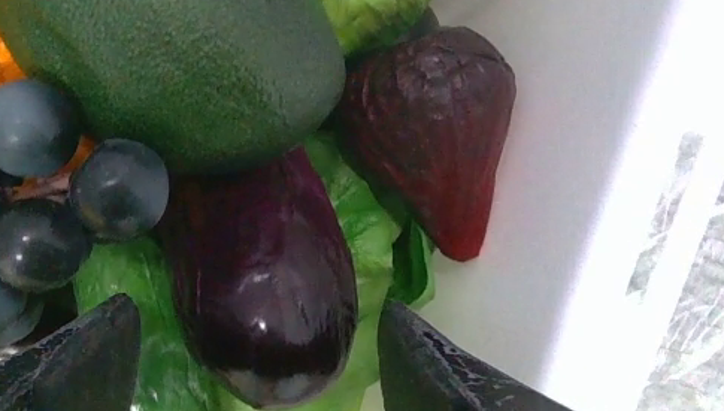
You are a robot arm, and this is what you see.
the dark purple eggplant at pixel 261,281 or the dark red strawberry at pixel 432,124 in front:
dark purple eggplant
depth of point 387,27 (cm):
17
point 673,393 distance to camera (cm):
32
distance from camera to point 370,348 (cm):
18
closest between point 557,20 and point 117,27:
point 117,27
